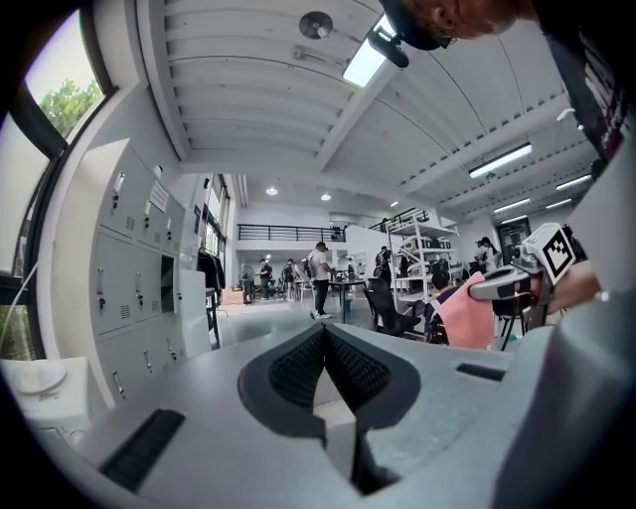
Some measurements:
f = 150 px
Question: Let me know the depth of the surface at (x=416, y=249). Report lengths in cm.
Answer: 206.8 centimetres

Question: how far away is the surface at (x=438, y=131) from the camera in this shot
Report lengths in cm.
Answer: 135.2 centimetres

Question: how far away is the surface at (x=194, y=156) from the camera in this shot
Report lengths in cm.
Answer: 140.0 centimetres

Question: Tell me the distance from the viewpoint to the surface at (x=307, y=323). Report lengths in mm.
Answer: 2628 millimetres

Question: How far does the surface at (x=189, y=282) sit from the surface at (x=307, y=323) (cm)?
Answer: 208.3 centimetres

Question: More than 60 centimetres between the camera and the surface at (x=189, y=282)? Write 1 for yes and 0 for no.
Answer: 1

